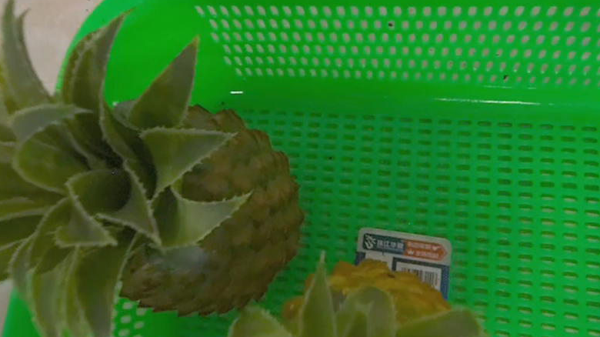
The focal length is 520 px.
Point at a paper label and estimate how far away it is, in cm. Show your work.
Location: (403, 257)
Edges: (356, 256), (449, 269)
Size in the image = √((449 − 356)² + (269 − 256)²) = 94 px
Physical size ≈ 5.4 cm
Distance = focal length × physical size ÷ size in the image = 520 × 5.4 ÷ 94 = 29.9 cm
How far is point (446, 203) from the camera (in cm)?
30.5
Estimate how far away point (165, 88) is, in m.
0.18
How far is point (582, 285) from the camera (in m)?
0.28
